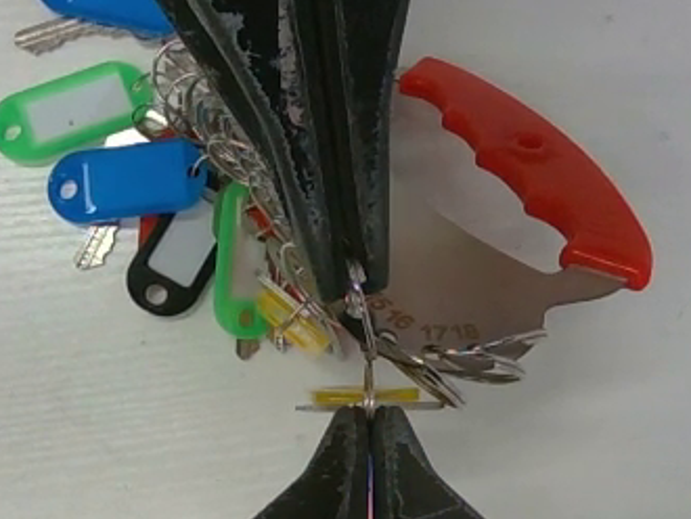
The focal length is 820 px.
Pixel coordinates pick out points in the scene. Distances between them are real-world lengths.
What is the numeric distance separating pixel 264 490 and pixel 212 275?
0.219ft

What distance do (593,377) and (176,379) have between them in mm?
129

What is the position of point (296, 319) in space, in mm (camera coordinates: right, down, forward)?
(-14, 17, 228)

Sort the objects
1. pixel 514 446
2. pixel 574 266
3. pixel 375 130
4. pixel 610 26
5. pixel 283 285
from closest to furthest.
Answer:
pixel 375 130 → pixel 574 266 → pixel 283 285 → pixel 514 446 → pixel 610 26

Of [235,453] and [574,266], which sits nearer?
[574,266]

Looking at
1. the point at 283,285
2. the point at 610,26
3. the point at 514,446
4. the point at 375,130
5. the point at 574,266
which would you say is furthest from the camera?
the point at 610,26

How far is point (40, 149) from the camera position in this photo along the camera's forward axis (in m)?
0.251

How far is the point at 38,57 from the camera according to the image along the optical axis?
0.842 ft

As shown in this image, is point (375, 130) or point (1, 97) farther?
point (1, 97)

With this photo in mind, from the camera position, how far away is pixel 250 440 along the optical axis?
0.244 metres

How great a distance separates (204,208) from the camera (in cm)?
24.9

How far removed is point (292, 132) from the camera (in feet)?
0.405

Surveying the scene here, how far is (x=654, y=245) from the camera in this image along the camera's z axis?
262 mm

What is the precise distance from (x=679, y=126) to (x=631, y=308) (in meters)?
0.063

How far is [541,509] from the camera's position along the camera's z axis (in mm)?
247

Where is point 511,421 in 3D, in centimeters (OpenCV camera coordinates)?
(5.2, 5.1, 25.0)

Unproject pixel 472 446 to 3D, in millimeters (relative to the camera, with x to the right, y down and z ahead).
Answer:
(39, 58, 248)

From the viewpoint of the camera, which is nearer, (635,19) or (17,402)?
(17,402)

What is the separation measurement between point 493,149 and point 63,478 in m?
0.154

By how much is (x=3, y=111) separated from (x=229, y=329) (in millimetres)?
94

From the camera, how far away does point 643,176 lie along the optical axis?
10.45 inches

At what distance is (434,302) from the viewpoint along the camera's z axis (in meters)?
0.158

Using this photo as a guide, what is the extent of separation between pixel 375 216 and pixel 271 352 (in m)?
0.120
